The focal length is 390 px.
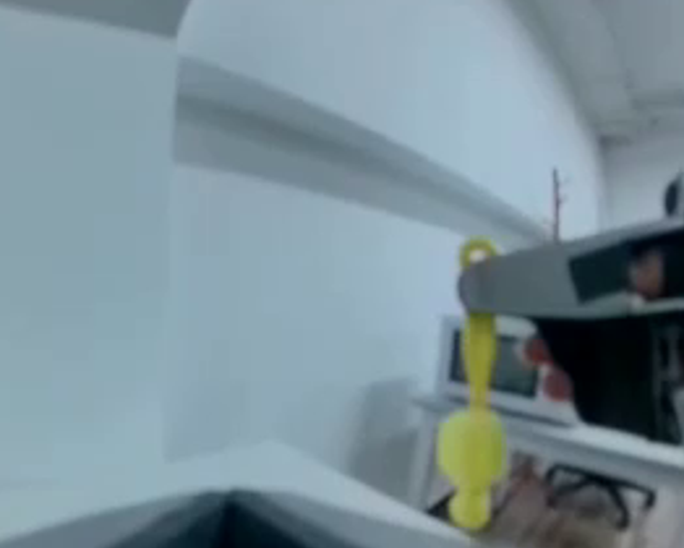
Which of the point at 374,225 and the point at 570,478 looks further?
the point at 570,478

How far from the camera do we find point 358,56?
0.949 metres

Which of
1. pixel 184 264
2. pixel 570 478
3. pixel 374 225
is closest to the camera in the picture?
pixel 184 264

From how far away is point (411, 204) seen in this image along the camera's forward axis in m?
1.374

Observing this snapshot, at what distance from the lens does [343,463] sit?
44.69 inches

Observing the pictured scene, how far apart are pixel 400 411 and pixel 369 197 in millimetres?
730

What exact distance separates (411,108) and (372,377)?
80.0cm

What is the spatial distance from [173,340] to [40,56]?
21.71 inches

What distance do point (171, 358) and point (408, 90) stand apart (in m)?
0.964

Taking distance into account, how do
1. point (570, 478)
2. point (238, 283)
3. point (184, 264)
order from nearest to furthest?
point (184, 264), point (238, 283), point (570, 478)

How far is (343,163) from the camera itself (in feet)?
3.627

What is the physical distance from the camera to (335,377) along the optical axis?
1.090 meters

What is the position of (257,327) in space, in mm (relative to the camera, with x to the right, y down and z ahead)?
(-190, 123, 877)

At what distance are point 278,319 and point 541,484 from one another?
1.728 meters

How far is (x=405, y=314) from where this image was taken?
1.355 metres

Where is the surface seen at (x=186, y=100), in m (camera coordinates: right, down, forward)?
(-0.303, -0.368, 0.736)

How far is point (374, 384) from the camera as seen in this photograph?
1.234 meters

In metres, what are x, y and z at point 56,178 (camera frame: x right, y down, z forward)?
(-0.363, -0.134, 0.416)

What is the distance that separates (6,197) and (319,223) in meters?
0.752

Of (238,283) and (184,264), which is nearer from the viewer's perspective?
(184,264)

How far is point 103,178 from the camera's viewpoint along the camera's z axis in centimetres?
46.5

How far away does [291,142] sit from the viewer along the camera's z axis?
95.7cm

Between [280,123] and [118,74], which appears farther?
[280,123]
